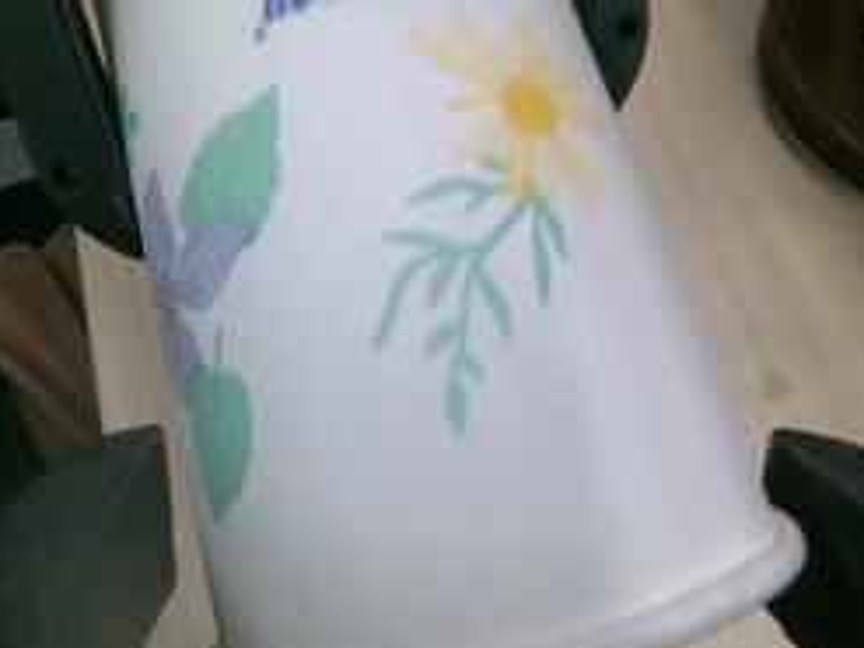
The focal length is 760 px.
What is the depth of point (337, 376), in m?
0.063
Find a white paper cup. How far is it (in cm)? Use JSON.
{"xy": [491, 523], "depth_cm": 6.0}
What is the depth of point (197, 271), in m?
0.070
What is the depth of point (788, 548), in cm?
6.2
